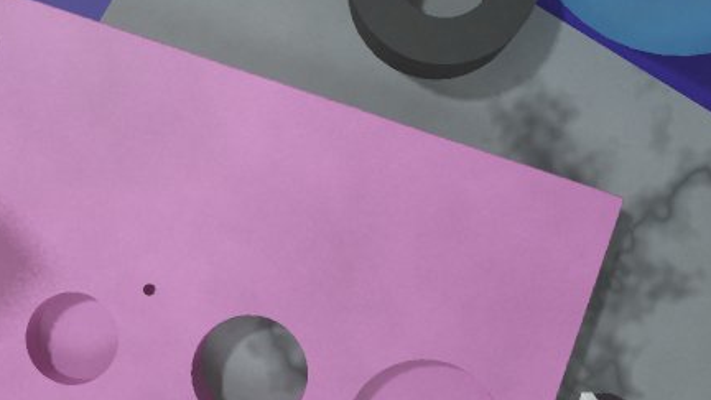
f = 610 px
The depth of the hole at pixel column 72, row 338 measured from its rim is 8 mm.
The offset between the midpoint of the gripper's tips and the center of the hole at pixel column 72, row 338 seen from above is 79 mm.
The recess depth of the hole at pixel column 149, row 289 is 4 mm.
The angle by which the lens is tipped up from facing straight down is 3 deg.
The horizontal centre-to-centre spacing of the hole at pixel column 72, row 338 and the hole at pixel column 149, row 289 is 30 mm.
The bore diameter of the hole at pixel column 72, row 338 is 30 mm.
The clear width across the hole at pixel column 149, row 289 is 4 mm.
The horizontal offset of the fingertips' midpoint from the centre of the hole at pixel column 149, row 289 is 55 mm.
